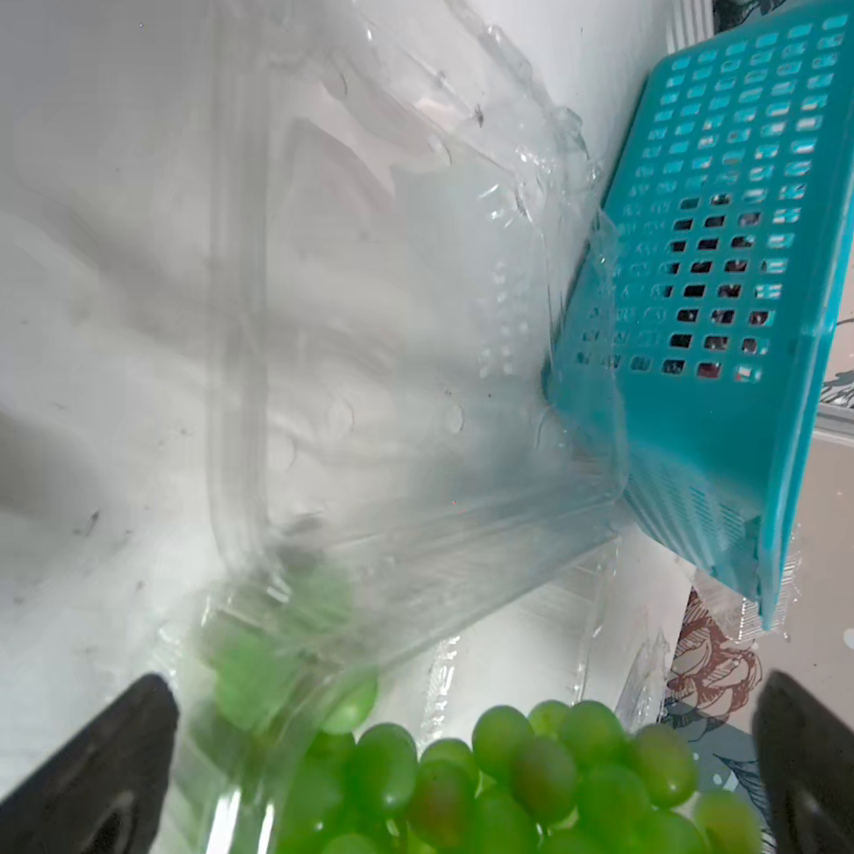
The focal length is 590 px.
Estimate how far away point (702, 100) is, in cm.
28.0
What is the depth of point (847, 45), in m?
0.242
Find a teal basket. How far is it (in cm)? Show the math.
Location: (735, 187)
Edge pixels: (618, 233), (842, 279)
Apparent size = √((842 − 618)² + (279 − 233)²) = 229 px
True size ≈ 9.6 cm
Depth = focal length × true size ÷ apparent size = 590 × 9.6 ÷ 229 = 24.7 cm
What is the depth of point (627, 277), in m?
0.270
